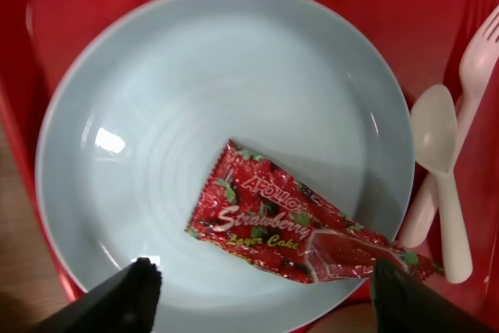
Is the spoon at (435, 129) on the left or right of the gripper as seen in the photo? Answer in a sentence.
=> Measured against the claw, the spoon at (435, 129) lies right.
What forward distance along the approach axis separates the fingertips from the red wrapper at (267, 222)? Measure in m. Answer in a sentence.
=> To be level with the red wrapper at (267, 222), the gripper must still advance 0.064 m.
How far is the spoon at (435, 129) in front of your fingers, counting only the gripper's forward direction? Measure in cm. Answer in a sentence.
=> Projected onto the approach axis, the distance from the fingertips to the spoon at (435, 129) comes to 9.2 cm.
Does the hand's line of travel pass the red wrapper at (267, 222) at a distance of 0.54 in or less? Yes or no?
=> No
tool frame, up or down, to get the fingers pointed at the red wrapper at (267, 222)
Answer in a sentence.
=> For pointing at the red wrapper at (267, 222), the required vertical shift in the end effector's frame is down.
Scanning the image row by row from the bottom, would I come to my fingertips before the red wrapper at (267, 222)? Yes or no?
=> Yes.
